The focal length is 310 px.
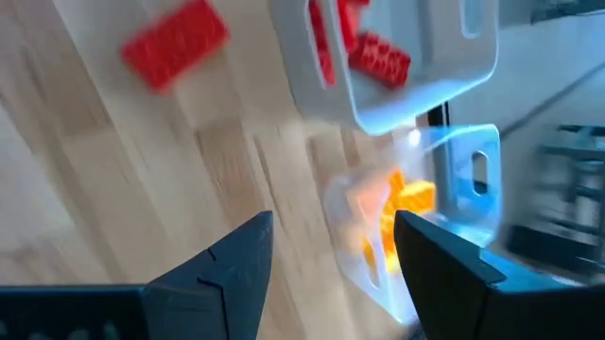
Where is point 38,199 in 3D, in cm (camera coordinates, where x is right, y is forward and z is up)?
(-16.0, 17.9, -1.7)

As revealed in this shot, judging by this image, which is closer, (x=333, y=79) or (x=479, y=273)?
(x=479, y=273)

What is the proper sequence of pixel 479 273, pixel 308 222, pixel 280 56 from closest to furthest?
pixel 479 273, pixel 280 56, pixel 308 222

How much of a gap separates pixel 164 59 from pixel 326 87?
10.6 centimetres

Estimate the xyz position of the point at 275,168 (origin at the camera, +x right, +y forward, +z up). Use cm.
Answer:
(-3.0, 27.3, 0.2)

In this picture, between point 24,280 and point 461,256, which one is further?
point 24,280

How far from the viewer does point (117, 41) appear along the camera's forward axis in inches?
7.40

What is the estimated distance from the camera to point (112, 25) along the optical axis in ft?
0.61

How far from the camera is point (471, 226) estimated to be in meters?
0.39

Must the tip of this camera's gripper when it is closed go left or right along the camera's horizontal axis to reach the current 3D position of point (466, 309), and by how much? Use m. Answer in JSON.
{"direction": "right", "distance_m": 0.023}

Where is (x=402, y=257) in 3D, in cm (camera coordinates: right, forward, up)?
(2.9, 9.7, -2.7)

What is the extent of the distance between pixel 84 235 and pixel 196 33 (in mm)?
149

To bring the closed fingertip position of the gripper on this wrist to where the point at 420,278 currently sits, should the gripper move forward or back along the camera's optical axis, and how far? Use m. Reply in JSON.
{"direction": "back", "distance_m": 0.023}

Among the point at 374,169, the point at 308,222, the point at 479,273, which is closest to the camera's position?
the point at 479,273

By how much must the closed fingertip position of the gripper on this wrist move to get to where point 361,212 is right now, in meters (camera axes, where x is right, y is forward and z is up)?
(0.043, 0.208, -0.023)

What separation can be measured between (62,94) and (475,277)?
222 millimetres

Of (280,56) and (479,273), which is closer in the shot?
(479,273)

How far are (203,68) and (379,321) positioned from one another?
380 millimetres

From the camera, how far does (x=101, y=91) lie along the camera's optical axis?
188 mm

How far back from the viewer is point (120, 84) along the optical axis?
0.19 m

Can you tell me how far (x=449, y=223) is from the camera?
1.366 ft

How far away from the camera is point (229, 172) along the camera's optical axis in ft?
0.81

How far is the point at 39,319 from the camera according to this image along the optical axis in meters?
0.04

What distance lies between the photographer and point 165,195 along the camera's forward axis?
0.22m

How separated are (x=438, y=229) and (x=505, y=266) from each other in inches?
0.90

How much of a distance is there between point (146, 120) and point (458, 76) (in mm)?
289

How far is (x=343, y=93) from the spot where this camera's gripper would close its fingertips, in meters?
0.12
